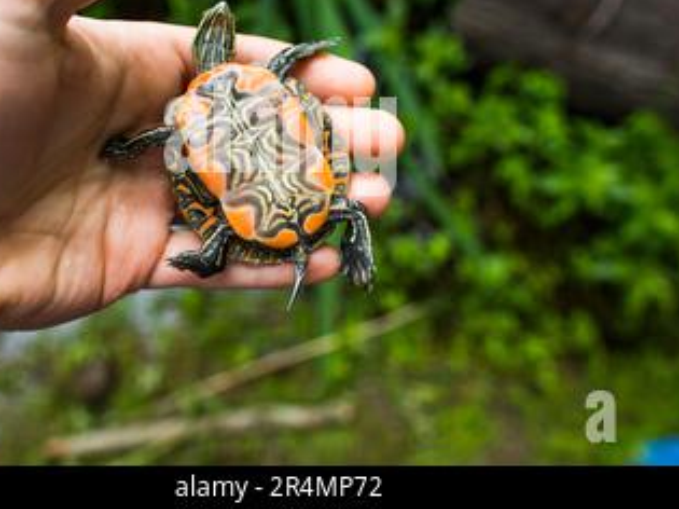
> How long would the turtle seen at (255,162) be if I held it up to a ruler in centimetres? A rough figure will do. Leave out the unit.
9
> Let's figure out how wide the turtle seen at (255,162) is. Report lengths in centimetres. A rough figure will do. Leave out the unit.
5
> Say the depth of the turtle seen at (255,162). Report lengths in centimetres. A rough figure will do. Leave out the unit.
35
